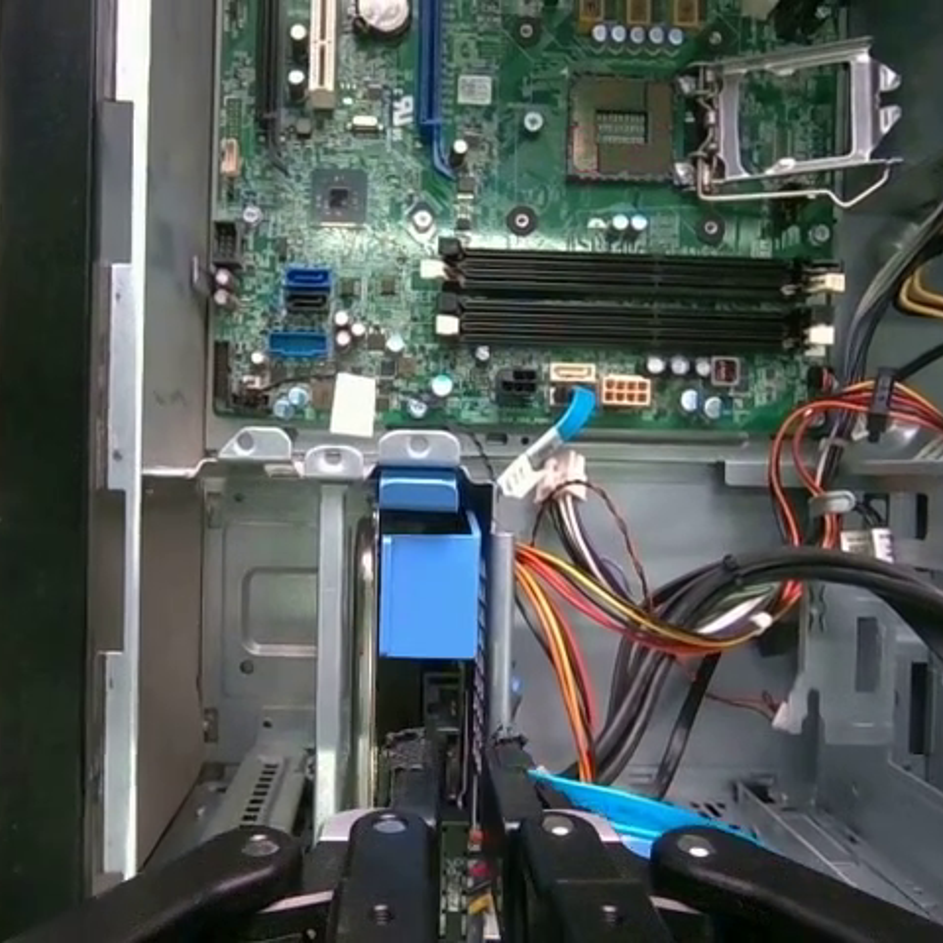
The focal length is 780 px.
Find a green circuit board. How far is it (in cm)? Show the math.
Pixel: (334, 187)
Edge pixels: (215, 217), (833, 217)
Apparent span = 833 - 215 = 618 px
True span ≈ 24.8 cm
Distance from the camera = focal length * true span / apparent span = 780 * 24.8 / 618 = 31.3 cm
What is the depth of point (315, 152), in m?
0.307
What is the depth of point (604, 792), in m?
0.216
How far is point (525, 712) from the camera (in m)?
0.319
